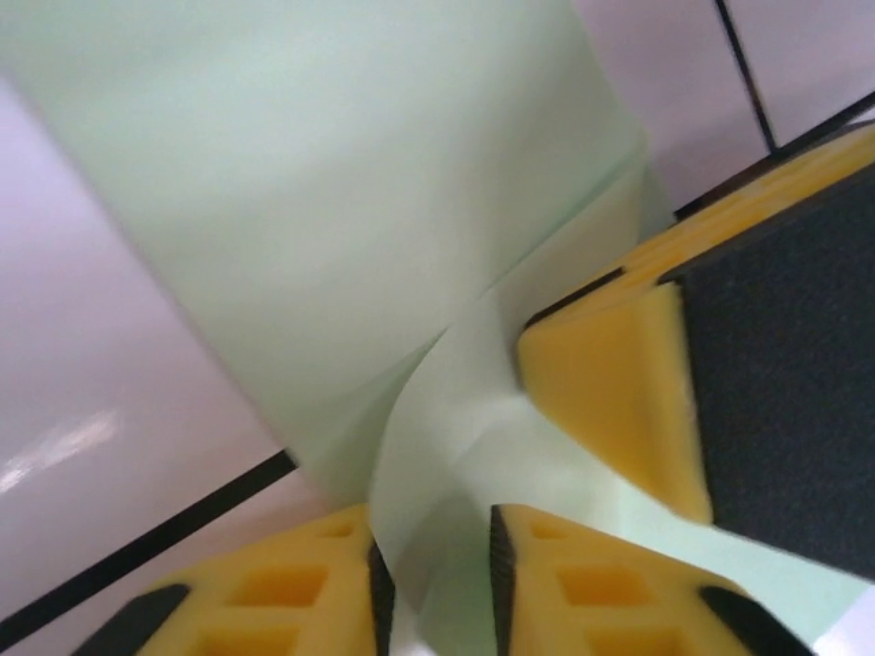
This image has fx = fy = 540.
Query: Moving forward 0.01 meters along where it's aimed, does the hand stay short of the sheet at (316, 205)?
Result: Yes
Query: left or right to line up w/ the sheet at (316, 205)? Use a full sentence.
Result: Horizontally, the sheet at (316, 205) is offset from the gripper to the left.
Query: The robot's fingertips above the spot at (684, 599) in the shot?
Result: Yes.
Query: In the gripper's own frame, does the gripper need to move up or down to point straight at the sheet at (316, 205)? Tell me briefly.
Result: Shift up.
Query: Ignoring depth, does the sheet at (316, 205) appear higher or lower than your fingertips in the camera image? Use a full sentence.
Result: The sheet at (316, 205) is higher in the camera image.
